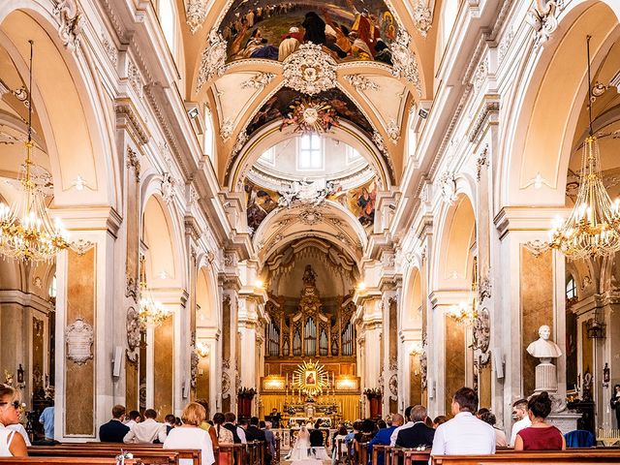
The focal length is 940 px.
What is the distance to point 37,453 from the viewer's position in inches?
345

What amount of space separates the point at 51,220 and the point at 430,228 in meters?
9.08

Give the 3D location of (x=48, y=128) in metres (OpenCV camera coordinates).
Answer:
(-3.35, -1.34, 12.06)

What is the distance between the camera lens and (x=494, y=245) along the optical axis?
12664mm

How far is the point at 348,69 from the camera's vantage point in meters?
23.2

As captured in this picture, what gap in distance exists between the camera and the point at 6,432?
6148 millimetres

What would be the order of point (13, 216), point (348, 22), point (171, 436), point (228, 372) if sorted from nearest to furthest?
point (171, 436) < point (13, 216) < point (348, 22) < point (228, 372)

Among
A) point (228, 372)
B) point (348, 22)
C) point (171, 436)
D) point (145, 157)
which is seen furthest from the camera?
point (228, 372)

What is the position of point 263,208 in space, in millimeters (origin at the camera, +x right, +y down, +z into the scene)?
(-1706, -880, 34875)

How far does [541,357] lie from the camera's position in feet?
36.9

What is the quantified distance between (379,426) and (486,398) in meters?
4.41

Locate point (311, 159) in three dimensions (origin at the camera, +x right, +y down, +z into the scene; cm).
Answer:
(6, -278, 3575)

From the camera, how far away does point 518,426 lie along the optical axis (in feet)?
31.0

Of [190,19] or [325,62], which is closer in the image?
[190,19]

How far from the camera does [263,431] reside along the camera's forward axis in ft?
71.7

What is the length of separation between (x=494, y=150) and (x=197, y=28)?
7848 millimetres

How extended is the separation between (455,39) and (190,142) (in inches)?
262

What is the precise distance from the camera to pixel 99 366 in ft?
39.4

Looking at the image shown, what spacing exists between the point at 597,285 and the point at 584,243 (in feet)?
37.9

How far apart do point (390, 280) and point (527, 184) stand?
15902 mm

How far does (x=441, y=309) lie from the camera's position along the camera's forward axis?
62.3 feet

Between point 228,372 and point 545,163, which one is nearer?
point 545,163

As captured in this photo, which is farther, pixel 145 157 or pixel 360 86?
pixel 360 86
